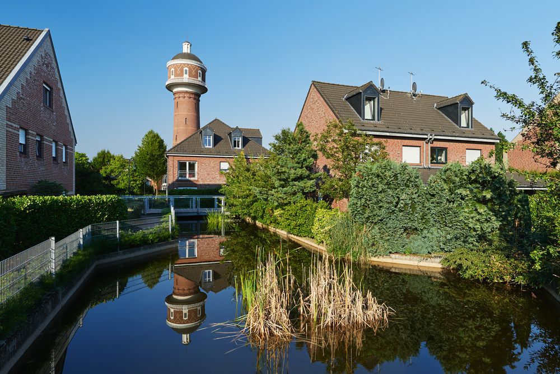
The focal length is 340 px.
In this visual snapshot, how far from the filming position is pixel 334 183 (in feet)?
51.6

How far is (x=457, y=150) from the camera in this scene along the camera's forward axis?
2092 cm

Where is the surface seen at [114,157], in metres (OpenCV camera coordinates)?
(-24.37, -4.37, 49.81)

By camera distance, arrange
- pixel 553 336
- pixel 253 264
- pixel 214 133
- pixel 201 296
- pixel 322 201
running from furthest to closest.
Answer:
pixel 214 133
pixel 322 201
pixel 253 264
pixel 201 296
pixel 553 336

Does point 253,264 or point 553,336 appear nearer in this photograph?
point 553,336

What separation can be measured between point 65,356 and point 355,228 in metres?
8.97

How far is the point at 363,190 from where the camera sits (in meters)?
12.4

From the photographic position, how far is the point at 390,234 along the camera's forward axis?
1218 centimetres

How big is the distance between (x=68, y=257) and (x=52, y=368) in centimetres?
443

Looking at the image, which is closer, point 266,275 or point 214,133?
point 266,275

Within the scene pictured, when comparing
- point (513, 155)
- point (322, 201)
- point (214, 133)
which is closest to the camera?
point (322, 201)

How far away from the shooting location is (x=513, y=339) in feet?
21.0

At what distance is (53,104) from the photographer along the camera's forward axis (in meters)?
16.5

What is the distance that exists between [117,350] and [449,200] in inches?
408

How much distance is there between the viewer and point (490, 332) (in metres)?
6.70

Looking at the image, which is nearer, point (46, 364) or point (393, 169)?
point (46, 364)

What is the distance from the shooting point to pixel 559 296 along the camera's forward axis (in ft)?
26.9

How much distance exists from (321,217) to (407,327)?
805 cm

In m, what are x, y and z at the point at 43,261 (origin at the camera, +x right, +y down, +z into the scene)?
(-5.24, 1.66, 7.50)

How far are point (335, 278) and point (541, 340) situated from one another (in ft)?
13.0

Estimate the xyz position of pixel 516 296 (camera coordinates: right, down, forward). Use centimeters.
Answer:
(610, 284, 874)

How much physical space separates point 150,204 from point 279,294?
19670mm

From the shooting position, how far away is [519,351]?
5977mm
